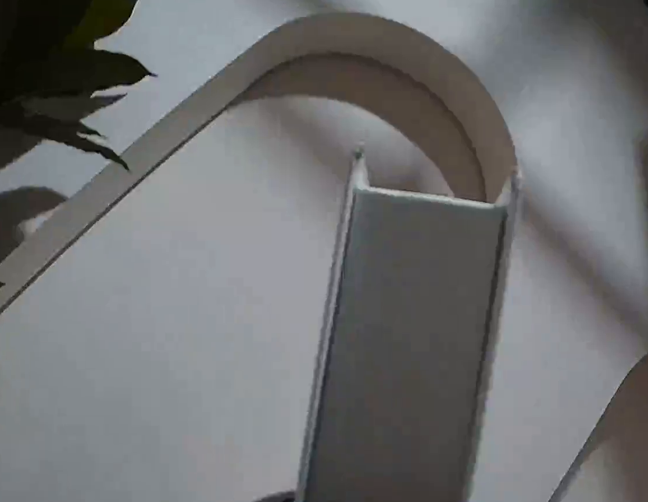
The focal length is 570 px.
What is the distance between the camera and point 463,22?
5.309ft

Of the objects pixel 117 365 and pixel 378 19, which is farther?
pixel 378 19

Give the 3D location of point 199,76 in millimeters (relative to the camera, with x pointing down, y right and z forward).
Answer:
(-406, -290, 1367)

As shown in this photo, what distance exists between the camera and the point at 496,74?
159.5 centimetres

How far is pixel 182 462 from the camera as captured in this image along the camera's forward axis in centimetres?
129.5

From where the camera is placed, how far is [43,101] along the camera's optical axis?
49.21 inches

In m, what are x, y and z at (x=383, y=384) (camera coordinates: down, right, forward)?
(0.021, 0.009, 0.090)

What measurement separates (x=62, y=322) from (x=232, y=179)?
553 mm

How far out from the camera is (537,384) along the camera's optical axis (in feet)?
4.461

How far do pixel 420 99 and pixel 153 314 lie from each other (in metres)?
0.999

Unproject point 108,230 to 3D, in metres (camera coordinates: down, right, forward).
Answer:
(-0.055, -0.530, 1.423)

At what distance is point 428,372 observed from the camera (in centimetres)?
8.9

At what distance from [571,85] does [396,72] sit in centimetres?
52.4

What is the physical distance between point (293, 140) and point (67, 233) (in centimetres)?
63.2

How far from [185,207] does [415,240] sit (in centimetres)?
144.1

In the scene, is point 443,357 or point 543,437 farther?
point 543,437

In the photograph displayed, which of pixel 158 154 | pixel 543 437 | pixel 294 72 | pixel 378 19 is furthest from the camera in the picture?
pixel 294 72

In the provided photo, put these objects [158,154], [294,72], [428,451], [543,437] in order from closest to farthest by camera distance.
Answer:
[428,451] < [543,437] < [158,154] < [294,72]

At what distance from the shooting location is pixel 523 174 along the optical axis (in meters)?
1.524

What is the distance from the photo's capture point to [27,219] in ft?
3.902

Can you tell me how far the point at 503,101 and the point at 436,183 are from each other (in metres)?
0.292

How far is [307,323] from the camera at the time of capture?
146.0 centimetres
